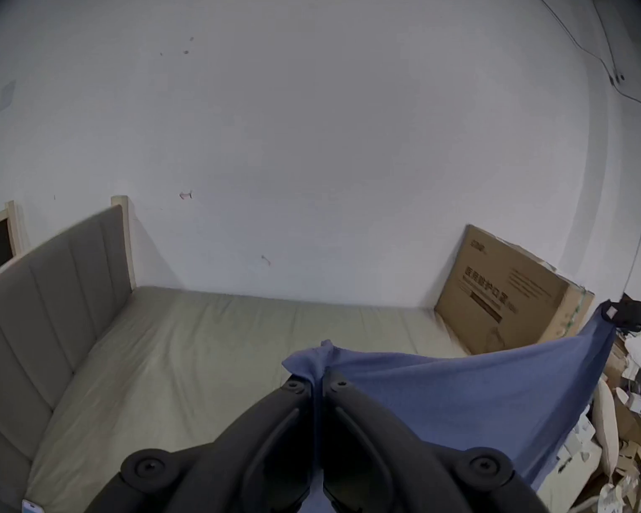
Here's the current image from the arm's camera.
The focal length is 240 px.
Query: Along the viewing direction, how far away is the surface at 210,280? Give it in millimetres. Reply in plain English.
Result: The camera sees the surface at 210,280 at a depth of 917 millimetres.
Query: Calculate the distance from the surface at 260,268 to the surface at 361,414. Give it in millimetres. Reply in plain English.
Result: The distance from the surface at 260,268 to the surface at 361,414 is 913 millimetres.
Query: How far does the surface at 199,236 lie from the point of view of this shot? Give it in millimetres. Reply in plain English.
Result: The estimated depth of the surface at 199,236 from the camera is 839 millimetres.
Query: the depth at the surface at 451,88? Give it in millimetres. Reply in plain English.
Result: The surface at 451,88 appears at a camera distance of 772 millimetres.
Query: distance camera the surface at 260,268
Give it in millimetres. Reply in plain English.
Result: The depth of the surface at 260,268 is 942 millimetres.
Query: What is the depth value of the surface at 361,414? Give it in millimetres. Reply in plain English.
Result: The camera is separated from the surface at 361,414 by 65 millimetres.
